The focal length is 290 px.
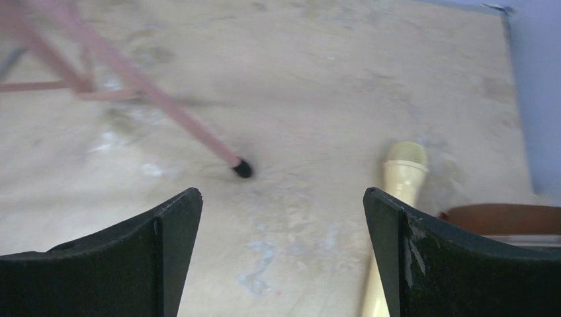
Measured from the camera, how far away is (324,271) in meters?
0.325

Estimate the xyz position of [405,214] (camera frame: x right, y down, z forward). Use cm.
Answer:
(4.3, 1.8, 10.3)

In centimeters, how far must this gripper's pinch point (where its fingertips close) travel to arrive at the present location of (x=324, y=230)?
20.5

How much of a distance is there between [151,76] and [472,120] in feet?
1.474

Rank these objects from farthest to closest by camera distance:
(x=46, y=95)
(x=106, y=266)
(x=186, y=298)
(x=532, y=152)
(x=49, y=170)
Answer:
1. (x=532, y=152)
2. (x=46, y=95)
3. (x=49, y=170)
4. (x=186, y=298)
5. (x=106, y=266)

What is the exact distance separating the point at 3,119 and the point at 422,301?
469 mm

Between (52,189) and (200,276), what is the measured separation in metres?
0.196

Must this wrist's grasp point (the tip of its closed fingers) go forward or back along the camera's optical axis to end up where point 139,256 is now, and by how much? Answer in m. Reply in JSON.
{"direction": "back", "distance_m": 0.063}

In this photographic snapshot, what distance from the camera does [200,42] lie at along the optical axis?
0.403 metres

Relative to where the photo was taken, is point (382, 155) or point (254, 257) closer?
point (254, 257)

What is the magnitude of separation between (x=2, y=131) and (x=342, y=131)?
0.414m

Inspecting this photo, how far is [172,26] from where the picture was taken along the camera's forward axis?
0.407m

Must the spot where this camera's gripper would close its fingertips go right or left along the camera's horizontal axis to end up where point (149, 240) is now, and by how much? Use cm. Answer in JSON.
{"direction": "left", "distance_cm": 4.3}

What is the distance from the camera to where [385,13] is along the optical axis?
0.455m

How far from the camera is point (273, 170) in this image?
14.00 inches

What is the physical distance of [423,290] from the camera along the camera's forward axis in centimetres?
8.8

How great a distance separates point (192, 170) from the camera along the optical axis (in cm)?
34.6

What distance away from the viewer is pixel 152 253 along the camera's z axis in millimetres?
94

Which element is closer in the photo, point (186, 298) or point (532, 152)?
point (186, 298)

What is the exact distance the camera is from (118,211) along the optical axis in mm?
323

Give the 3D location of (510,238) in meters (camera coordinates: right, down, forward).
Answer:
(0.209, 0.070, 0.264)

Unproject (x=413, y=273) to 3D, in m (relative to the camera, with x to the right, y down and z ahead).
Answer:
(0.042, 0.037, 0.094)

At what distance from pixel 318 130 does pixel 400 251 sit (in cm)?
28.4

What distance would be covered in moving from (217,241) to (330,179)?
0.153 meters

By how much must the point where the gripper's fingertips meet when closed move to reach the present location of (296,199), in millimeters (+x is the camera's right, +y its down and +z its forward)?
(15, 29, 197)

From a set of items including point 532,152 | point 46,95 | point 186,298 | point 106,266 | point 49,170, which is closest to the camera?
point 106,266
